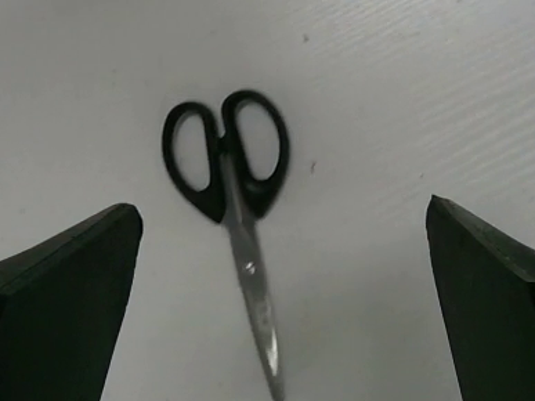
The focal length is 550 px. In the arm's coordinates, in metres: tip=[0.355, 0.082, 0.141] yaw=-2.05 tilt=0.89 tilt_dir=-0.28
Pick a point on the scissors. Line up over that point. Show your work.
Scissors: pixel (235, 199)
Where the gripper would land: (348, 180)
Error right in the picture ≈ -0.056 m
Error up in the picture ≈ -0.010 m
Picture right, in the arm's axes = (cos(yaw), sin(yaw)) = (cos(-2.05), sin(-2.05)) = (-0.461, -0.887)
Picture up, in the arm's axes = (-sin(yaw), cos(yaw)) = (0.887, -0.461)
Move = error right × picture right + error up × picture up = -0.056 × (-0.461, -0.887) + (-0.010) × (0.887, -0.461) = (0.017, 0.054) m
Goal = tip + move = (0.355, 0.082) + (0.017, 0.054) = (0.372, 0.136) m
Distance to move = √(0.017² + 0.054²) = 0.057 m
Lined up already (within 0.02 m)? 0.057 ≥ 0.02, so no
